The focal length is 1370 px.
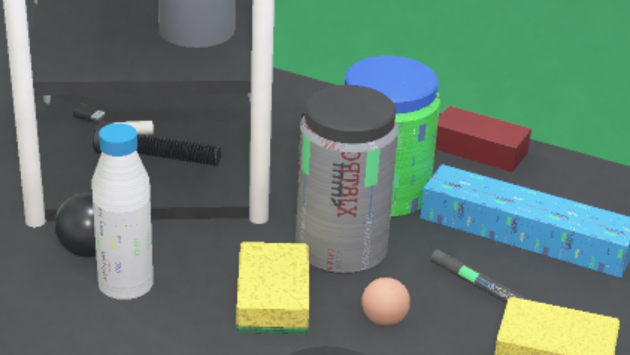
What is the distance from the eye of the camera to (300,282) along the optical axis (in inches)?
44.60

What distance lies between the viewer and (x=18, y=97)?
3.804 ft

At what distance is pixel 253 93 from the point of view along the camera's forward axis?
1.181 metres

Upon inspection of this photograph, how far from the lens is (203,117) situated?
138.2 cm

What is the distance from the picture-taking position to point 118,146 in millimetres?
1077

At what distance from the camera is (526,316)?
1.097 metres

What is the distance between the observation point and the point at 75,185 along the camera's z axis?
4.161 feet

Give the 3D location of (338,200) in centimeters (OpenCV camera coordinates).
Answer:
(1.9, 1.9, 114.5)

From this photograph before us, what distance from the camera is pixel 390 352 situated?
3.632 feet

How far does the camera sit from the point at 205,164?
4.289ft
